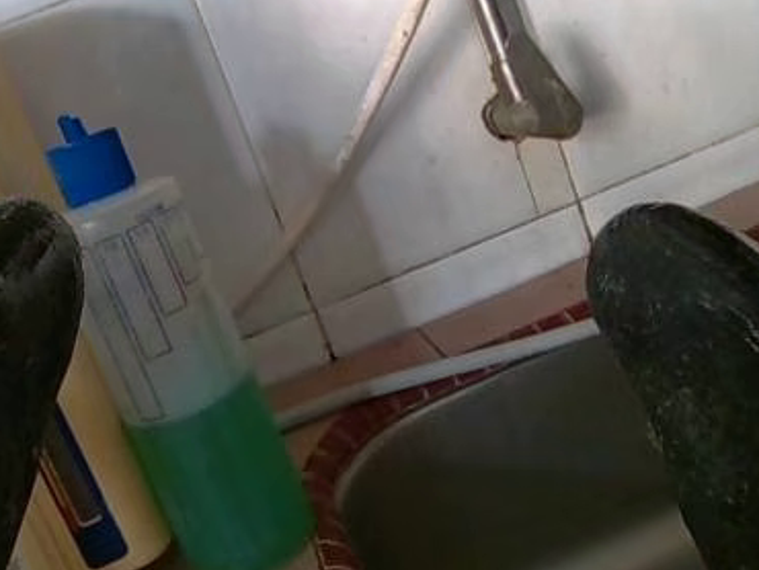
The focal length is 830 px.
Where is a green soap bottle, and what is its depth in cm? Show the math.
Position in the image: (185, 398)
Edges: (102, 372), (231, 318)
Size in pixels = sqrt((231 - 102)^2 + (372 - 318)^2) = 140 px
Real size: about 5.8 cm
Distance = focal length * real size / size in pixels = 830 * 5.8 / 140 = 34.4 cm
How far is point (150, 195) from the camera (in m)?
0.34
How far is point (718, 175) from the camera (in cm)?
57.6
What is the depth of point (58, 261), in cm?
9.4
